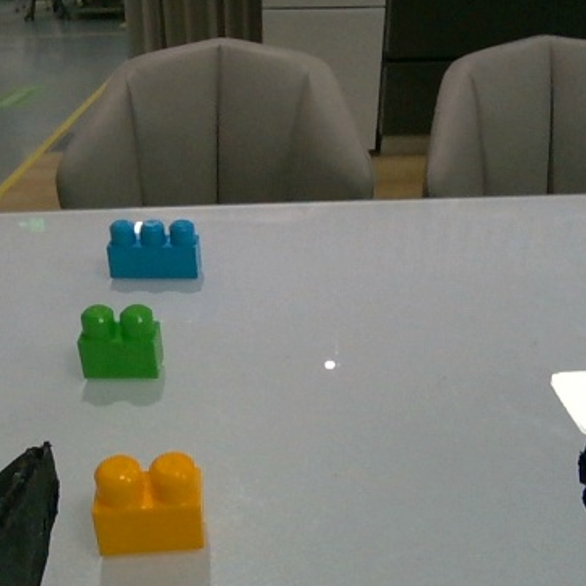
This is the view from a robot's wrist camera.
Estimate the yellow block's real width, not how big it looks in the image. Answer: Approximately 0.065 m
